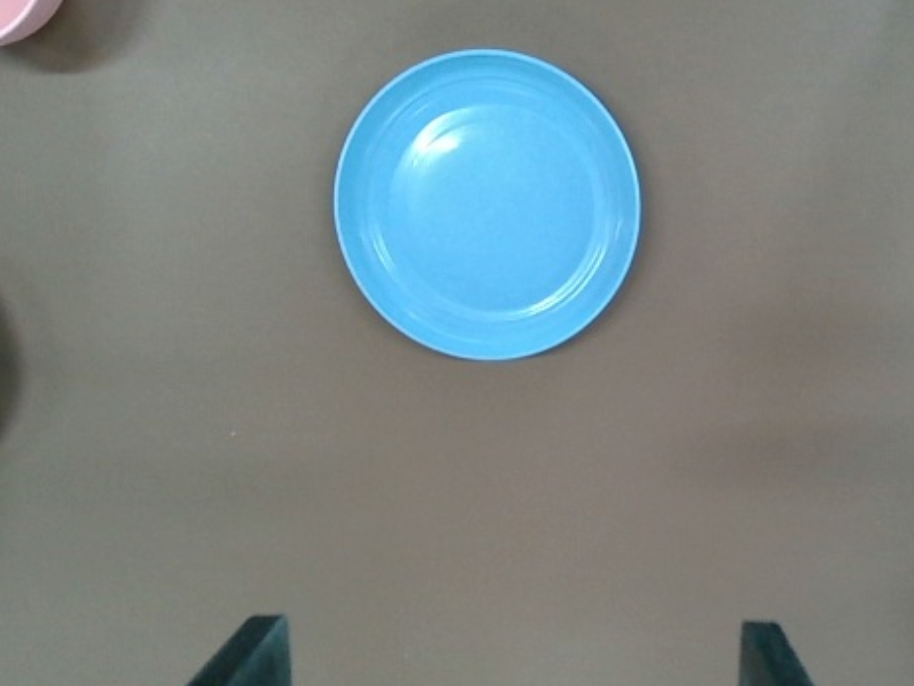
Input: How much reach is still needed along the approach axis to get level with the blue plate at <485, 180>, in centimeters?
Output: 36.2 cm
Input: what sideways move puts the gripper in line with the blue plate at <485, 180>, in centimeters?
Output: left 4.3 cm
